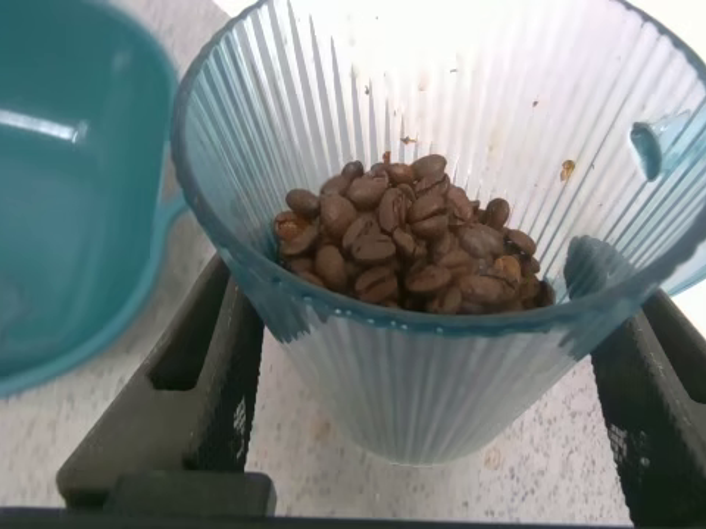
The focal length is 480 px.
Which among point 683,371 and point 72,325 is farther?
point 72,325

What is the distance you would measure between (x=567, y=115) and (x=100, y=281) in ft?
0.79

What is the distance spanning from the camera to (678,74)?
0.09 m

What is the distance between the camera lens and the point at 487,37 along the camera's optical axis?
0.367ft

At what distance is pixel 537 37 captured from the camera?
4.21 inches

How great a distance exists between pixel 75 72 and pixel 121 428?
0.857 ft

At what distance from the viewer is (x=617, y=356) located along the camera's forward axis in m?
0.09

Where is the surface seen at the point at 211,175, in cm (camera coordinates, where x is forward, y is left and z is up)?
(8.6, 2.5, 1.6)

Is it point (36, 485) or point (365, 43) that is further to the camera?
point (36, 485)

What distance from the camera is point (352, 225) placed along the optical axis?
0.12m

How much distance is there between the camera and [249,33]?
9.6cm

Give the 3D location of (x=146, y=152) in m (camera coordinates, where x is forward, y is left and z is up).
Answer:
(0.252, 0.106, 0.058)

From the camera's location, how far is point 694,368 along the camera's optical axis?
7.8 centimetres

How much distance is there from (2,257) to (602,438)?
402mm

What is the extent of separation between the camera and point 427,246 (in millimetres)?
116

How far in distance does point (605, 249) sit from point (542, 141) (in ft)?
0.11

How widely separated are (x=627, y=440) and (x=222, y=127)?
9.7 cm

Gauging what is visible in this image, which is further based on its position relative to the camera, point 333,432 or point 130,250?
point 333,432

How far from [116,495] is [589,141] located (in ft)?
0.37

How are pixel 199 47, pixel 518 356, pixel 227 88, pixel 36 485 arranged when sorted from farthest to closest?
1. pixel 199 47
2. pixel 36 485
3. pixel 227 88
4. pixel 518 356

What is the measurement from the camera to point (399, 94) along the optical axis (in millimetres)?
125

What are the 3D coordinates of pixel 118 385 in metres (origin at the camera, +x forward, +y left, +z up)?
(0.248, 0.118, -0.062)

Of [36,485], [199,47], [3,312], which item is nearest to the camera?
[36,485]
